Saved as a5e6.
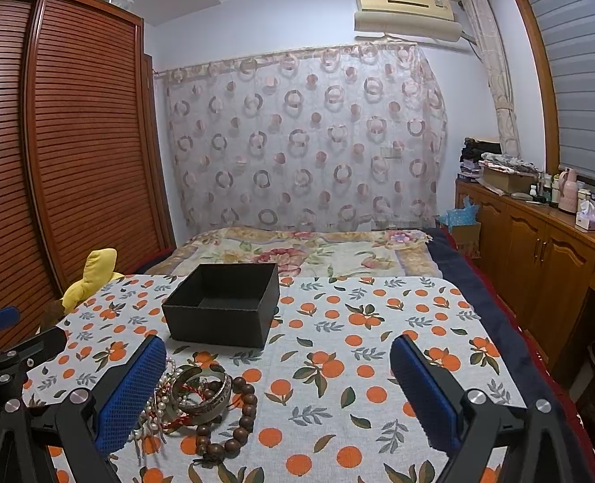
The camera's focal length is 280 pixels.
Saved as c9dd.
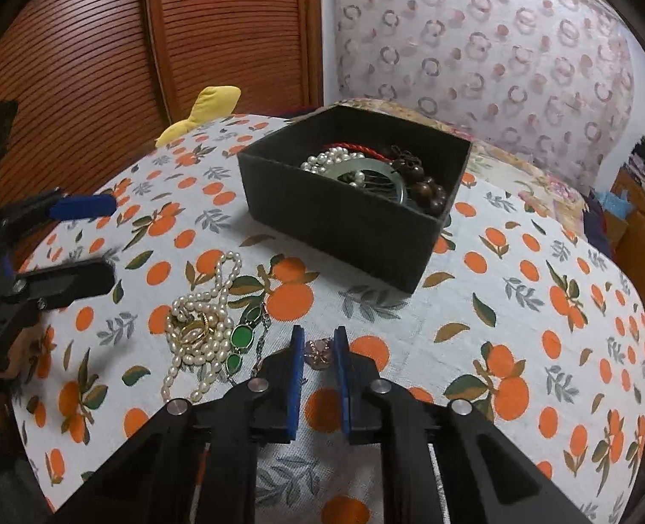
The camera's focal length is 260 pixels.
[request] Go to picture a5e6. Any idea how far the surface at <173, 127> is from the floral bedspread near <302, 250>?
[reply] They're about 1.70 metres apart.
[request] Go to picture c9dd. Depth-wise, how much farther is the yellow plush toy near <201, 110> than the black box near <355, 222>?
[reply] 0.33 metres behind.
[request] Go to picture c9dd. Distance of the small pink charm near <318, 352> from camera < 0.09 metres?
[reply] No.
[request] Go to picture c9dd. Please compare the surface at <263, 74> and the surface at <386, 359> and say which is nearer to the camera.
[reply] The surface at <386, 359> sits closer.
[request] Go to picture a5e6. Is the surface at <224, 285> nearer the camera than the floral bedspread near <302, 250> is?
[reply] Yes.
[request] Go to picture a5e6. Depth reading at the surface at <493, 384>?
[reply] I'd say 0.21 metres.
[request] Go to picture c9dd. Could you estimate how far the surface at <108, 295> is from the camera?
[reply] Somewhere near 0.15 metres.
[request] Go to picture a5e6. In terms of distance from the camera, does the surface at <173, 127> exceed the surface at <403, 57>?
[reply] Yes.
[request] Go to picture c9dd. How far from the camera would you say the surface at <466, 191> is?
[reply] Estimated at 0.22 metres.
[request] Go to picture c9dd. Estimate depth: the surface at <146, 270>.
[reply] 0.16 metres.
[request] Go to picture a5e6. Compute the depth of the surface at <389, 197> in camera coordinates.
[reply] About 2.14 metres from the camera.
